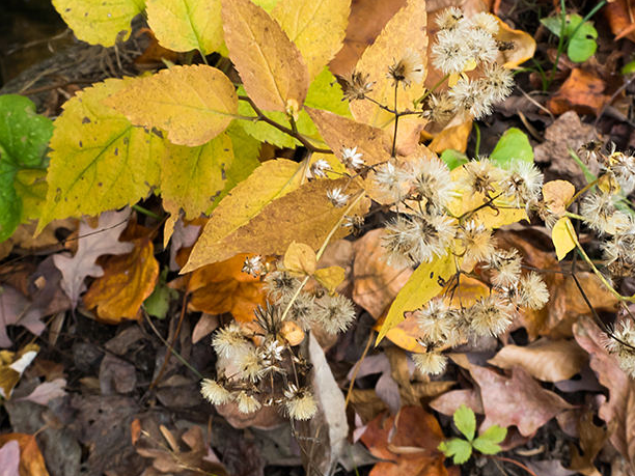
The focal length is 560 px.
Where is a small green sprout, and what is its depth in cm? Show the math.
Location: (470, 441)
Opposite edges: (440, 443), (505, 434)
Span in the image = √((505 - 440)² + (443 - 434)²) = 66 px
True span ≈ 2.9 cm
Distance = focal length · true span / span in the image = 560 · 2.9 / 66 = 24.6 cm
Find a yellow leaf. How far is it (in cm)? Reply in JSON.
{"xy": [385, 56], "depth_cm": 18.2}
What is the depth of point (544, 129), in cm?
28.7
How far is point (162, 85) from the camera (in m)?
0.172
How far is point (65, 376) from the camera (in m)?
0.281
